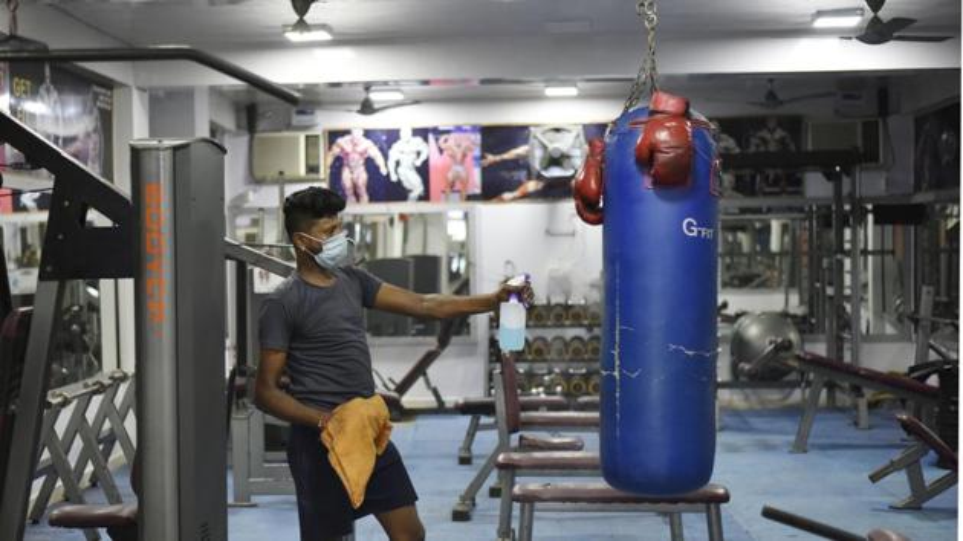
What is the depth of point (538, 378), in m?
9.33
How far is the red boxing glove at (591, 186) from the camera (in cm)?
339.5
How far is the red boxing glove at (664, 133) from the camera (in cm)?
312.7
